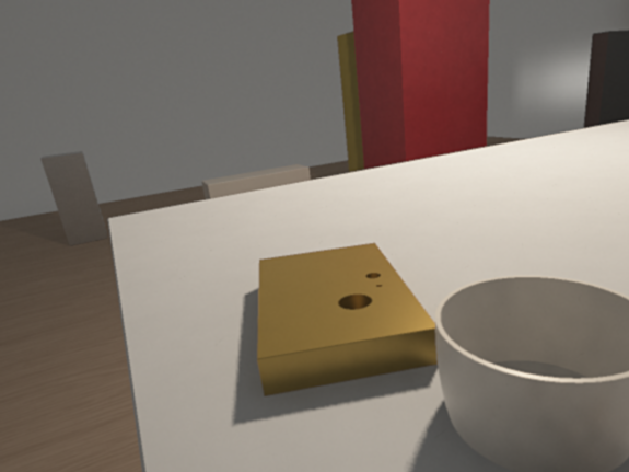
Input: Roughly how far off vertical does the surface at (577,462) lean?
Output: 11°.
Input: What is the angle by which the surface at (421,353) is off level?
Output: 90°.
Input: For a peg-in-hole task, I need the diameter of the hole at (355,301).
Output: 25 millimetres.
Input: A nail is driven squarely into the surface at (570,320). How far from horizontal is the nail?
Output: 4°.
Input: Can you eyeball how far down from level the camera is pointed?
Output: 18°.
